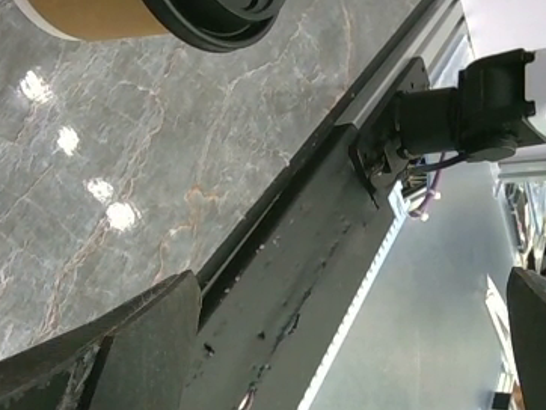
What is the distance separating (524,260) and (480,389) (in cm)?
30.9

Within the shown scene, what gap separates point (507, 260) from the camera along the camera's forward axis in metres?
0.903

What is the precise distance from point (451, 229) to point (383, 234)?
19.4 centimetres

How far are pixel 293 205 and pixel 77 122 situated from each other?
0.602ft

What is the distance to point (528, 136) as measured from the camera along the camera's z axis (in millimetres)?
488

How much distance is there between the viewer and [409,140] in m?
0.559

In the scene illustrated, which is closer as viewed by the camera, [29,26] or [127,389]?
[127,389]

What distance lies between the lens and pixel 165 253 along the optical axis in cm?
34.2

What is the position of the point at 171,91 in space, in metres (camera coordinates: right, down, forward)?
(-0.057, -0.065, 0.351)

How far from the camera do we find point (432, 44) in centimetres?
69.1

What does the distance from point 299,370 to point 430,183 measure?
0.296m

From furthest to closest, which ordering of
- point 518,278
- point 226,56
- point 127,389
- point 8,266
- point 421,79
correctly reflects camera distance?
point 421,79, point 226,56, point 8,266, point 518,278, point 127,389

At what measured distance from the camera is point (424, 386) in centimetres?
62.2

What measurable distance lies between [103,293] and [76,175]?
2.35 inches

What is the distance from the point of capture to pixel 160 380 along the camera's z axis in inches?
4.81

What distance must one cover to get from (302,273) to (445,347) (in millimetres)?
312

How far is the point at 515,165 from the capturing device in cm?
88.9

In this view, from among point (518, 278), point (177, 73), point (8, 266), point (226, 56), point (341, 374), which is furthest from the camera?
point (341, 374)

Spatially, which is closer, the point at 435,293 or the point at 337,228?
the point at 337,228

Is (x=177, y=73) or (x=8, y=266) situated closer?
(x=8, y=266)

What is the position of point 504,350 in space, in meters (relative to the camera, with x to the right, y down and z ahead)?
(0.354, 0.224, 0.866)

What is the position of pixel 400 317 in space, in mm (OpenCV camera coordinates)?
(128, 113, 580)

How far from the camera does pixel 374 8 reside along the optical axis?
0.570 meters
